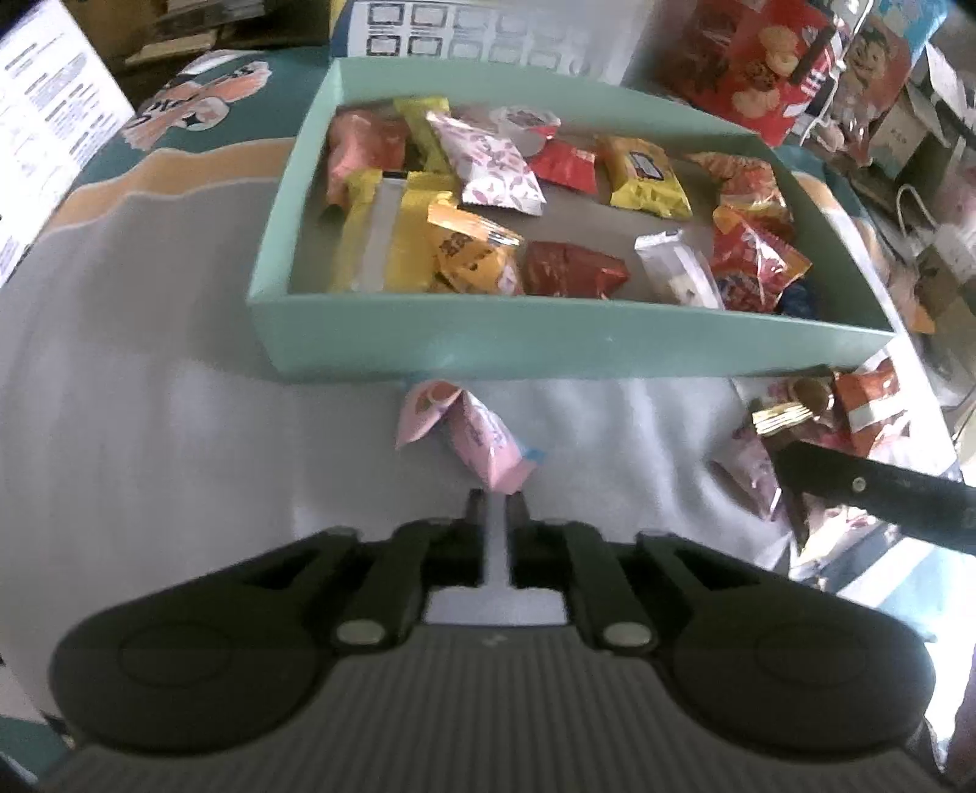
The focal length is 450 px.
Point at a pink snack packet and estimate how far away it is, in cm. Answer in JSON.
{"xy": [482, 441], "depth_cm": 17.3}
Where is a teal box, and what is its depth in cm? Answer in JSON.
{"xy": [313, 334], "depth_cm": 16.1}
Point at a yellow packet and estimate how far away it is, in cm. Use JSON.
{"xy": [645, 183], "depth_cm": 28.2}
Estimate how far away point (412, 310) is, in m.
0.158
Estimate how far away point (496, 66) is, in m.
0.275
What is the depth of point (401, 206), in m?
0.212
